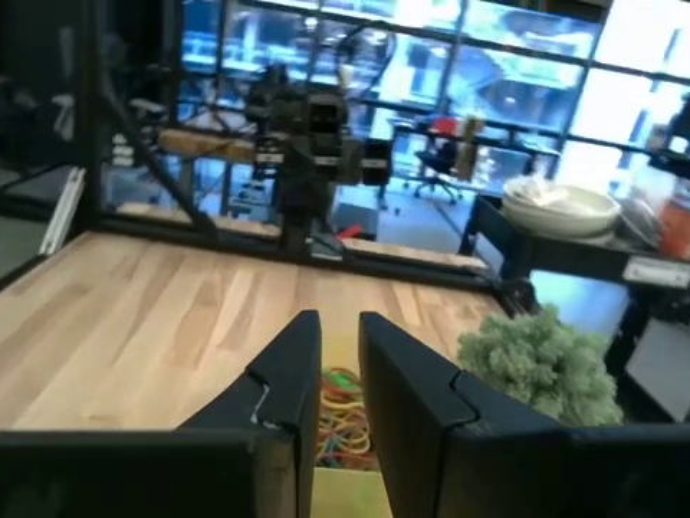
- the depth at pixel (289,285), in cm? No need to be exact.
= 74
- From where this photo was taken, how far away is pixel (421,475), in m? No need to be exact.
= 0.07
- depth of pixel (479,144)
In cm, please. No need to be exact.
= 426
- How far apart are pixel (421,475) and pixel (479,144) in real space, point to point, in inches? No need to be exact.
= 176
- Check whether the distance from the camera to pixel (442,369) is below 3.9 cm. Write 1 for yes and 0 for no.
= 0
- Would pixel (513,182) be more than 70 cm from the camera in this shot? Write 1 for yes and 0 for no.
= 1
